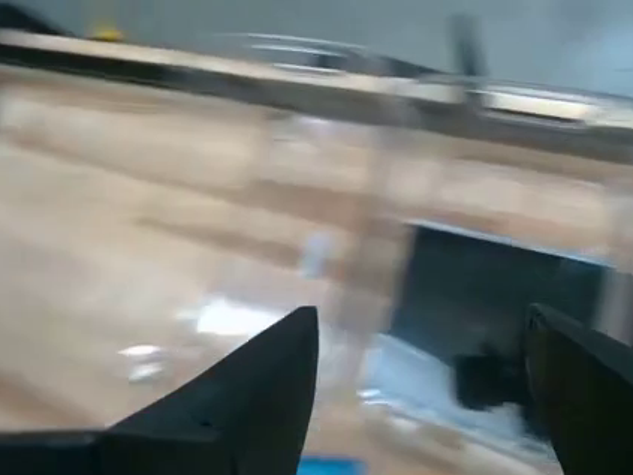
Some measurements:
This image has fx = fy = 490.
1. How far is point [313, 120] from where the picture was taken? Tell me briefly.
Maybe 44.3 centimeters.
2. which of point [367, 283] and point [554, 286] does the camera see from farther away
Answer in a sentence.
Point [367, 283] is the more distant one.
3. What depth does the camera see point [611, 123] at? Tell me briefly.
31.5 centimeters from the camera.
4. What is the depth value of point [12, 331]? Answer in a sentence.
Point [12, 331] sits about 53.5 centimeters away.
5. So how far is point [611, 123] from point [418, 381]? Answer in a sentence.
It comes to 23.1 centimeters.
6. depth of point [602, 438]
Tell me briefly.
Maybe 6.8 centimeters.
